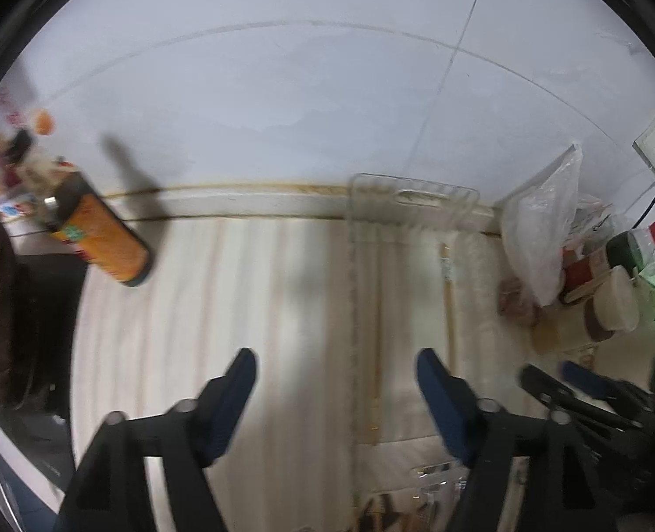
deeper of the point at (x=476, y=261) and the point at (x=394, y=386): The point at (x=476, y=261).
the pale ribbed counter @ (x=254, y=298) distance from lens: 29.2 cm.
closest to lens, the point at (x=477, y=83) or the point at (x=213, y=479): The point at (x=477, y=83).
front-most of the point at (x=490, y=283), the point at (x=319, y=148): The point at (x=319, y=148).
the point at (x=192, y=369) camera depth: 25.4 cm.
